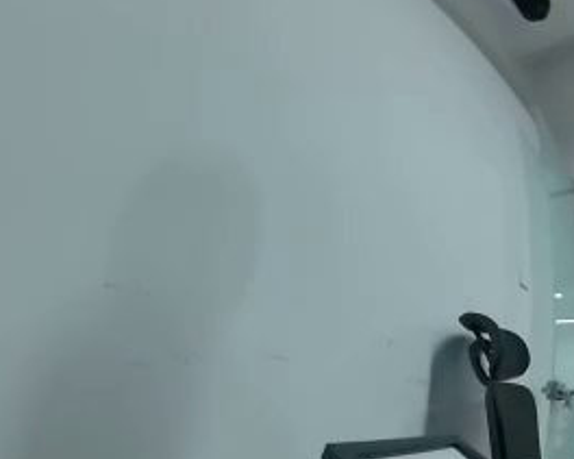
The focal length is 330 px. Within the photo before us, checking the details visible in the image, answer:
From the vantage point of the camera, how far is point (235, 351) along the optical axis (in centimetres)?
50.2

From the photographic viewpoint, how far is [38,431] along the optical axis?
1.074 ft

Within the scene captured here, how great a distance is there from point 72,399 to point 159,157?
0.38m

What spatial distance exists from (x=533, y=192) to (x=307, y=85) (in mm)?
1263

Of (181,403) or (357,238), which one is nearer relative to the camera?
(181,403)

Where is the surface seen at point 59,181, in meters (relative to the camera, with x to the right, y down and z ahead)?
(-0.325, -0.087, 0.454)

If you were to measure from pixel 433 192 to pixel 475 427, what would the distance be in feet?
2.37

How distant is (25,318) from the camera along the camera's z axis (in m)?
0.37

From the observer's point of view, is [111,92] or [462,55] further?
[462,55]

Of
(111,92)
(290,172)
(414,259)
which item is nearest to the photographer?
(111,92)

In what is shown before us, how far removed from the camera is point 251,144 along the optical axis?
63.6 cm

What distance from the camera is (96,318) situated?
1.379ft

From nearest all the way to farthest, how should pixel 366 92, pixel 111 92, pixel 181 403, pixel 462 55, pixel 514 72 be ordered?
pixel 181 403 < pixel 111 92 < pixel 366 92 < pixel 462 55 < pixel 514 72

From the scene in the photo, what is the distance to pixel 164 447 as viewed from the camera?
396 mm

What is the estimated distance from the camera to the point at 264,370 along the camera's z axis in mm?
512

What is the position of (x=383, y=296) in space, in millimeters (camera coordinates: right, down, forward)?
(214, 142, 700)

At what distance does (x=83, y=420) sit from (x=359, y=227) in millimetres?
620

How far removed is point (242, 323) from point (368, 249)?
1.105 ft

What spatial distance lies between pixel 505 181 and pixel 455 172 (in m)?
0.43

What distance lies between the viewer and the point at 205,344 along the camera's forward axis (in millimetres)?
481

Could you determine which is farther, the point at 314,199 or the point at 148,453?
the point at 314,199

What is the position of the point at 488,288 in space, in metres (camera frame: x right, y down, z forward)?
(0.661, 0.159, 0.963)

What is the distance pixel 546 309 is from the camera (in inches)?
43.70
